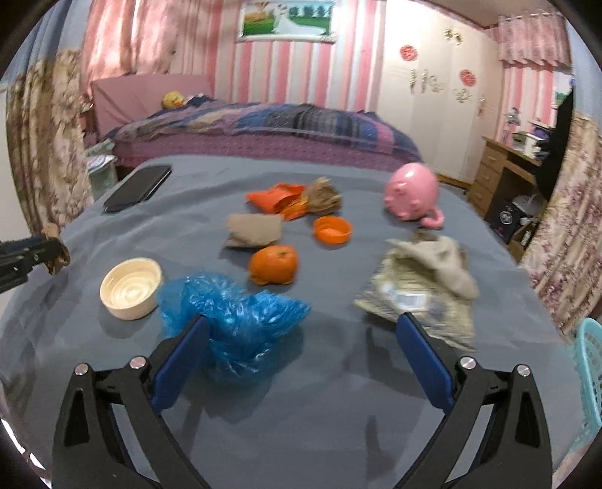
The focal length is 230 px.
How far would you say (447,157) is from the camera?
7.116 feet

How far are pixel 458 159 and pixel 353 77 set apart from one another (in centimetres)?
165.0

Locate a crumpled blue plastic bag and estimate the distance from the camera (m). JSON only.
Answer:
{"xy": [237, 319], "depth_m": 0.119}

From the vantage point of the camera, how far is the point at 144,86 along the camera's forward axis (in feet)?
4.63

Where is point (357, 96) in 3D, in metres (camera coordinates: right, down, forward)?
(0.717, -1.942, 2.469)

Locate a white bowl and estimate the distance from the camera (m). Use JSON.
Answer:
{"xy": [129, 287], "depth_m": 0.160}

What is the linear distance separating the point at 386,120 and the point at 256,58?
1.91 meters

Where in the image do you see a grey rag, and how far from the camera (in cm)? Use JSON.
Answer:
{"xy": [446, 265], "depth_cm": 16.2}

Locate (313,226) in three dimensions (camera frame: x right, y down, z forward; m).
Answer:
(0.014, -0.024, 0.269)

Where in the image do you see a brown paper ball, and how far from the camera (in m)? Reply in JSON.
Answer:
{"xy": [325, 199], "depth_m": 0.275}

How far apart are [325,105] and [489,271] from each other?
303.0cm

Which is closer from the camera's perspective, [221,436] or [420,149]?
[221,436]

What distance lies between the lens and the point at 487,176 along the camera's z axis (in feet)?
5.11

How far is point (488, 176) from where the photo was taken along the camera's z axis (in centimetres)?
153.8

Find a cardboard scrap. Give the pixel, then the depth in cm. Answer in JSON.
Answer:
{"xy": [254, 230], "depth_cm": 21.3}

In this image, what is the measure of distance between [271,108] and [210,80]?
6.698ft

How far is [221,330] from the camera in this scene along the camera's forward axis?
113mm

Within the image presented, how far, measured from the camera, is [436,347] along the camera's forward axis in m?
0.07

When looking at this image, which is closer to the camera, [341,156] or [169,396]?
[169,396]

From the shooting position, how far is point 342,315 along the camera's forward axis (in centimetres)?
17.0

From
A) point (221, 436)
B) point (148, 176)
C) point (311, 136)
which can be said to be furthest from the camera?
point (311, 136)

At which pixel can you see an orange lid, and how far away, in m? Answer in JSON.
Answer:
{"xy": [333, 230], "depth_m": 0.262}

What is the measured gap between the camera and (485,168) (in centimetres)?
159.0
